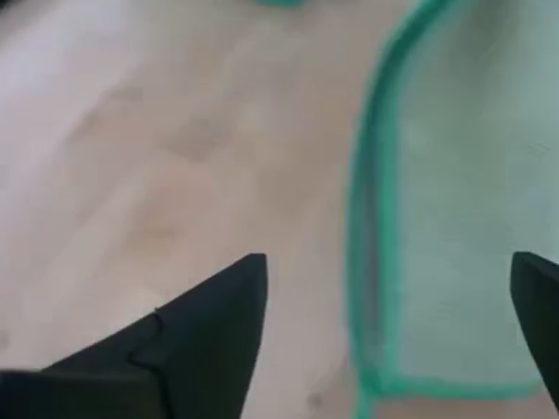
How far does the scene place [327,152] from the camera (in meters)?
0.238

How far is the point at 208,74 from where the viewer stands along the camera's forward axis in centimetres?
27.7

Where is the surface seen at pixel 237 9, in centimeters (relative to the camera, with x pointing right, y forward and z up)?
(-2.7, 30.1, 13.0)

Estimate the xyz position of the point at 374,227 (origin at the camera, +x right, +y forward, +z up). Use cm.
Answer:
(4.5, 21.4, -0.8)

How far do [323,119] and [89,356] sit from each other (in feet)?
0.661

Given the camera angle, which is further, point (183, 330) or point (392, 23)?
point (392, 23)

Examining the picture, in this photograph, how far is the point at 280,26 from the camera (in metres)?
0.288

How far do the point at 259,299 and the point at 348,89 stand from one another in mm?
184

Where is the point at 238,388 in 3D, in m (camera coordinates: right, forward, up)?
(-0.007, 0.090, -0.034)

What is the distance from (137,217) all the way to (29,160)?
7.5cm

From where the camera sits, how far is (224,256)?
0.221m

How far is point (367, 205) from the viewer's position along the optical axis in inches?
8.66

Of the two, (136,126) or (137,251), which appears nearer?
(137,251)

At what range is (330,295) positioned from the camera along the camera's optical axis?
203 millimetres

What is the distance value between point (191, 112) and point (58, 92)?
83 millimetres

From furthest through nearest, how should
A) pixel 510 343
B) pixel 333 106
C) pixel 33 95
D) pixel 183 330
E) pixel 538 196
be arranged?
1. pixel 33 95
2. pixel 333 106
3. pixel 538 196
4. pixel 510 343
5. pixel 183 330

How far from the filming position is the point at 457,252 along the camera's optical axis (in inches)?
7.92

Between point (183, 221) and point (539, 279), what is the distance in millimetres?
177

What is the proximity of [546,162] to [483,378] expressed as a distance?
114mm

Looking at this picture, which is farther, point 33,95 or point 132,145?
point 33,95

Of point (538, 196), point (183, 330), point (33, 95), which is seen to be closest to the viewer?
point (183, 330)

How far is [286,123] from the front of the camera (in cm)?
25.1

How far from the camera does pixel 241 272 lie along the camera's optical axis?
0.096 meters
